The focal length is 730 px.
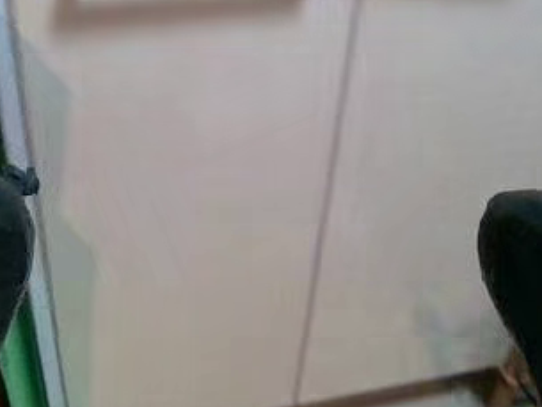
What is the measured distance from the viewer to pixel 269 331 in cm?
84.5

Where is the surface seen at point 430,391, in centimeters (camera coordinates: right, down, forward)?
(23.2, 27.4, 111.8)

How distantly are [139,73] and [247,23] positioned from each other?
96 millimetres

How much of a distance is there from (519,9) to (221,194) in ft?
1.035

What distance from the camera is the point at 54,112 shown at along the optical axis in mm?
565

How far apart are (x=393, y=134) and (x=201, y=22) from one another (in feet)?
0.779

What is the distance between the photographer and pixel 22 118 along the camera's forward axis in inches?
21.93

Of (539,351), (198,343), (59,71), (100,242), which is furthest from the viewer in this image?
(198,343)

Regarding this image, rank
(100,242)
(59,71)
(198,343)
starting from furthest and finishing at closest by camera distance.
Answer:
(198,343) → (100,242) → (59,71)

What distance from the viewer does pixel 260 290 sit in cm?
79.2

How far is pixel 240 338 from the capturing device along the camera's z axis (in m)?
0.835

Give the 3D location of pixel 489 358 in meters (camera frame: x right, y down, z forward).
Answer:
(0.295, 0.208, 1.042)

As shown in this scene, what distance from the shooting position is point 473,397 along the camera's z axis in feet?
3.654

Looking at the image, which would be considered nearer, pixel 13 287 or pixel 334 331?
pixel 13 287

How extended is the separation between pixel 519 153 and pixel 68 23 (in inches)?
19.29

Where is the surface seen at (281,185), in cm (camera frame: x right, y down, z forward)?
(0.9, -1.8, 70.0)

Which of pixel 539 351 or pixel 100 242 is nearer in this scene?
pixel 539 351

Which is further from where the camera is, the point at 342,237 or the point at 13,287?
the point at 342,237

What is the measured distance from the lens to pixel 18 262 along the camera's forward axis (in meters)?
0.095

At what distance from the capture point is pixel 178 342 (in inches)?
31.63

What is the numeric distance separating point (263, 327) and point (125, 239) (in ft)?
0.753

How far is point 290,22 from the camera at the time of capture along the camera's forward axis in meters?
0.585

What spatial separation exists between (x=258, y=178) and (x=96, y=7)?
0.775ft
